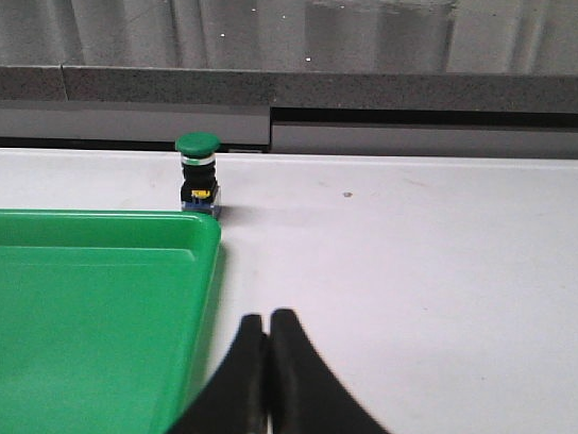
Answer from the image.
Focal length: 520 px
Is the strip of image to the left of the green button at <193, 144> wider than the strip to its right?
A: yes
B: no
B: no
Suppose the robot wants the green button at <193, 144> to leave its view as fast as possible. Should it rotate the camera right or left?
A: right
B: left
A: right
